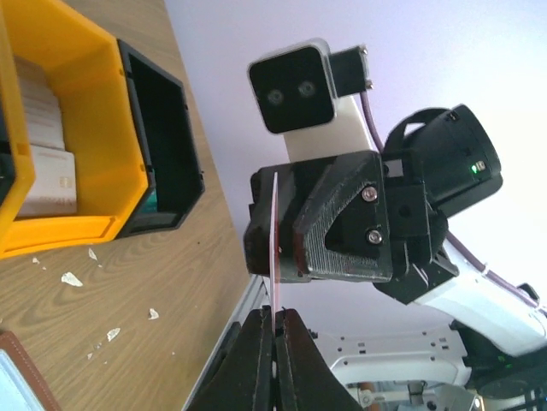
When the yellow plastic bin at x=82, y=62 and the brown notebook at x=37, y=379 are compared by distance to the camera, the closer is the brown notebook.
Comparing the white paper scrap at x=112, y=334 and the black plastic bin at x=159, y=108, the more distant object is the black plastic bin.
